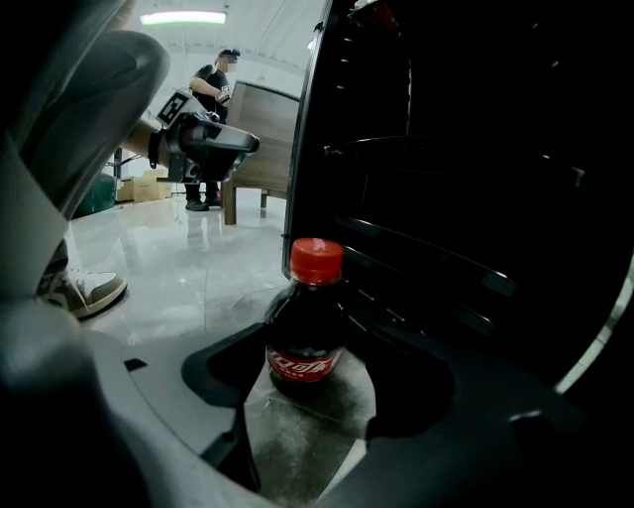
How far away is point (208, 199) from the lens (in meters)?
1.308

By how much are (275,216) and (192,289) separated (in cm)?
87.2

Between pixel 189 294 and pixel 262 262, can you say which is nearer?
pixel 189 294

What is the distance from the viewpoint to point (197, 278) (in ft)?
0.905

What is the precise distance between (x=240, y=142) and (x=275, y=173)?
642 millimetres

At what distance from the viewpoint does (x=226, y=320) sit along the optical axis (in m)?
0.198

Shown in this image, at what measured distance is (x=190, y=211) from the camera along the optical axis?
96.8 cm

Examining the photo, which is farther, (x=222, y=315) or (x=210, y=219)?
(x=210, y=219)

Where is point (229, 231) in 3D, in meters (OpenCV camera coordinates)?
(-0.389, -0.084, 0.603)

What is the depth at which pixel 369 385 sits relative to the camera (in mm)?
132

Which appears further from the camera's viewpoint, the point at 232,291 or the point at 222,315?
the point at 232,291

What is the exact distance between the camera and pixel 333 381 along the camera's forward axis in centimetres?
13.7

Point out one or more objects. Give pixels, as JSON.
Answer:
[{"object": "sneaker", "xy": [83, 290]}]

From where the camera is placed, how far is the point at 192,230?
555 mm

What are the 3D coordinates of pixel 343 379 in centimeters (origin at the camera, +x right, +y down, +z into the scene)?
(3.0, 14.8, 13.9)

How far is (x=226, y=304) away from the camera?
23.0cm

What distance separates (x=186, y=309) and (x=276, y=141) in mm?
835

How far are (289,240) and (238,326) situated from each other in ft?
0.536
